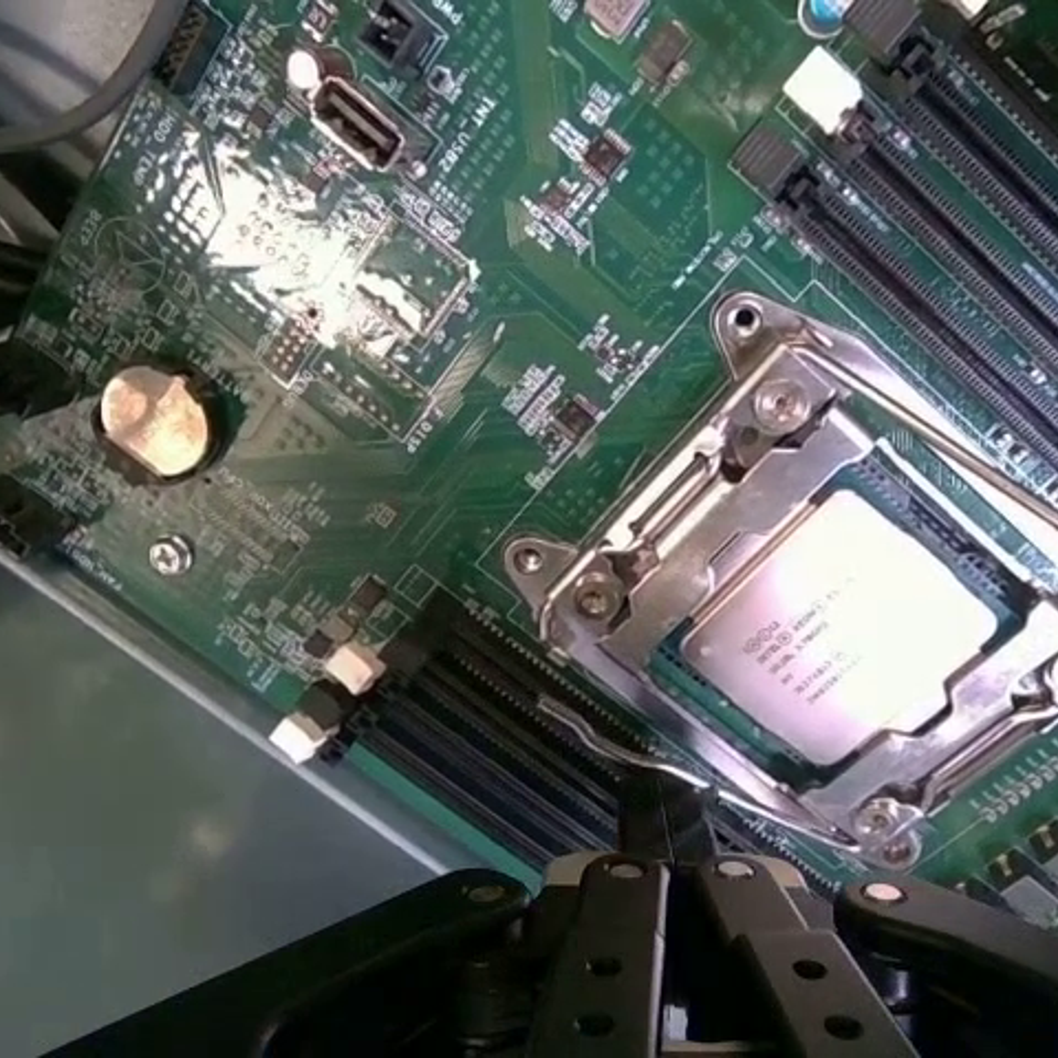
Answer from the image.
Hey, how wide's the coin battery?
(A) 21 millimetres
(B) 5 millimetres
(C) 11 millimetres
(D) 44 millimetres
A
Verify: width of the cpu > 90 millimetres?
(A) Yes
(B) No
B
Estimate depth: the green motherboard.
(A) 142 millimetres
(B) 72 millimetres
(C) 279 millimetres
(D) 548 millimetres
A
